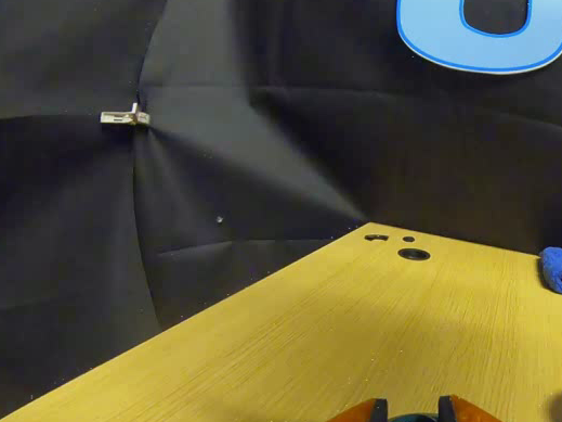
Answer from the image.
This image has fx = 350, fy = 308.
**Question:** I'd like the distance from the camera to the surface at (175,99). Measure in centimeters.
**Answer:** The camera is 66 cm from the surface at (175,99).

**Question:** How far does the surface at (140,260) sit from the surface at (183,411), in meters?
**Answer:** Looks like 0.49 m.

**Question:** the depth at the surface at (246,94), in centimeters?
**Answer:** 71 cm.

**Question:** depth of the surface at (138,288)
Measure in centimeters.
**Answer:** The depth is 67 cm.

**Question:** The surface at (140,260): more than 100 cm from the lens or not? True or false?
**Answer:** False

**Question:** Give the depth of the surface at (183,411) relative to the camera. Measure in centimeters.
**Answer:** The camera is 23 cm from the surface at (183,411).

